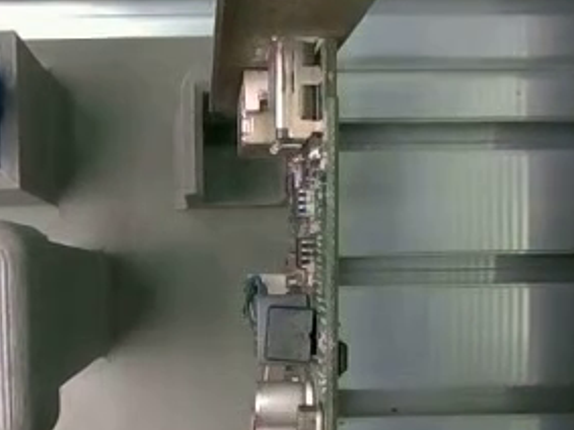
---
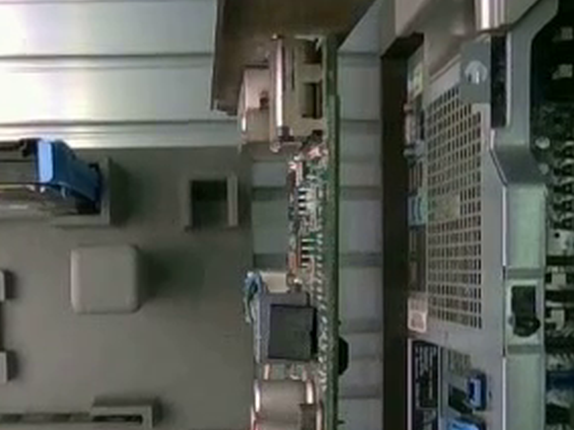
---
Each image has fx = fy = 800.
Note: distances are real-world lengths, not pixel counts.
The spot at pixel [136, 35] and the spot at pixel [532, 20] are 24 cm apart.
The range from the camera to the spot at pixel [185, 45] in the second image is 48 cm.
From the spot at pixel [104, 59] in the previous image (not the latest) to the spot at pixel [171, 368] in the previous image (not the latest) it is 9 cm.
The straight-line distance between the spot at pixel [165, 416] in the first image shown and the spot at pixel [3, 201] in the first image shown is 8 cm.
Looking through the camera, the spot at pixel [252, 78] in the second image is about 15 cm away.
